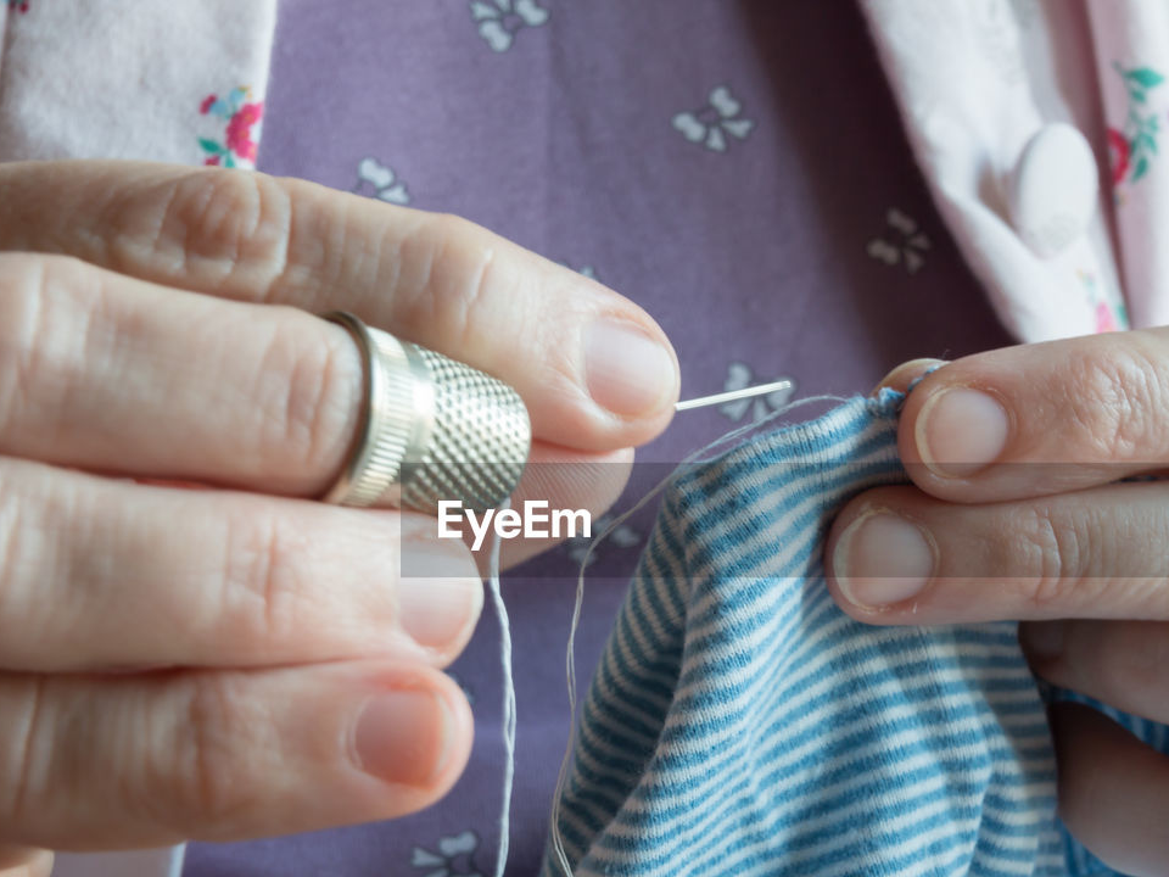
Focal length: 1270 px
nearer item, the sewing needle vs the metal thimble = The metal thimble
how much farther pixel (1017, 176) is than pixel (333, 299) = 5.2 cm
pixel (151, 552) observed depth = 9.5 cm
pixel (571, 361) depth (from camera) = 11.1 cm
